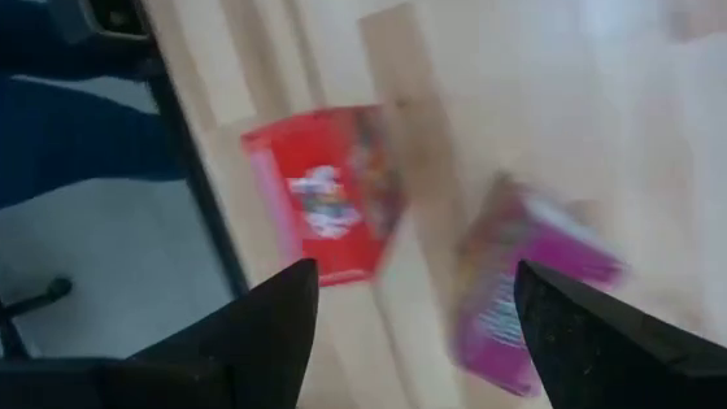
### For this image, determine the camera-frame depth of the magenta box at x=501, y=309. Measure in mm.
The camera is 174 millimeters from the magenta box at x=501, y=309.

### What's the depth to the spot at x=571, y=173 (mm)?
I'd say 263 millimeters.

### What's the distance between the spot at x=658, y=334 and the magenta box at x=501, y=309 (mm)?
Best guess: 112 millimeters.

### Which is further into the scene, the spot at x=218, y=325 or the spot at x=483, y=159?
That would be the spot at x=483, y=159.

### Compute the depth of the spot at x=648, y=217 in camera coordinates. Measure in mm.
Estimated at 259 millimeters.

